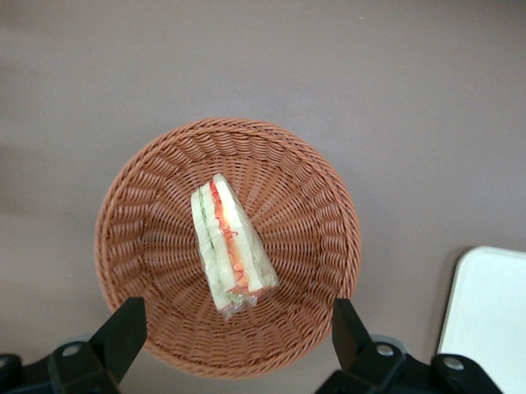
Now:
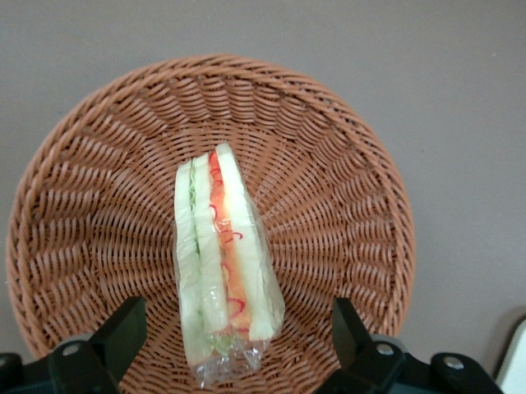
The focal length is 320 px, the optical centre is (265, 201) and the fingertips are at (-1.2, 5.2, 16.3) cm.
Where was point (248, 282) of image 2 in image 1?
[244, 259]
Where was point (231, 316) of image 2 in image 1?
[237, 280]
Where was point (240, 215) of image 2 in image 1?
[234, 220]
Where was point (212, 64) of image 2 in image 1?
[200, 126]
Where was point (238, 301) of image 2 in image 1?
[239, 271]
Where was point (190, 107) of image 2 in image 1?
[191, 154]
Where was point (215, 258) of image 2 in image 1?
[223, 249]
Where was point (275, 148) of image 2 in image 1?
[254, 169]
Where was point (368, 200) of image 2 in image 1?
[322, 193]
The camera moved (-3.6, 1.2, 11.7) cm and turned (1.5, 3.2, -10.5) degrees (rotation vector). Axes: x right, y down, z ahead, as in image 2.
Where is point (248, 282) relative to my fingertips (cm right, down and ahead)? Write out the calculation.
Match in image 1: (244, 259)
Lens distortion: small
Corrected for the turn = (244, 259) rotated by (-1.5, -3.2, 10.5) degrees = (215, 262)
Shift in x = 215 - 248 = -33 px
Pixels from centre = 215 - 265 = -50 px
Depth = (focal length · move right - pixels from centre · move ahead) / shift = (320 · (-3.6) - (-50) · 11.7) / (-33) = (-1152 - (-585)) / (-33) = -567 / (-33) = 17.2 cm
Right of the camera = (x - centre x) · depth / focal length = (248 - 265) · 17.2 / 320 = -0.9 cm
Down from the camera = (y - centre y) · depth / focal length = (282 - 201) · 17.2 / 320 = 4.4 cm
From the fingertips = (right, down, depth) - fingertips = (-0.9, 4.4, 17.2) - (-1.2, 5.2, 16.3) = (0.3, -0.8, 0.9) cm
Between the fingers? maybe
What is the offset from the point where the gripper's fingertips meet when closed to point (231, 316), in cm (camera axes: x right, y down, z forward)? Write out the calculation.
Match in image 1: (237, 280)
Lens distortion: small
Corrected for the turn = (237, 280) rotated by (-1.5, -3.2, 10.5) degrees = (204, 281)
Shift in y = 281 - 316 = -35 px
Pixels from centre = 281 - 201 = 80 px
Depth = (focal length · move down - pixels from centre · move ahead) / shift = (320 · 1.2 - 80 · 11.7) / (-35) = (384 - 936) / (-35) = -552 / (-35) = 15.8 cm
Right of the camera = (x - centre x) · depth / focal length = (231 - 265) · 15.8 / 320 = -1.7 cm
Down from the camera = (y - centre y) · depth / focal length = (316 - 201) · 15.8 / 320 = 5.7 cm
From the fingertips = (right, down, depth) - fingertips = (-1.7, 5.7, 15.8) - (-1.2, 5.2, 16.3) = (-0.5, 0.5, -0.5) cm
Between the fingers? yes
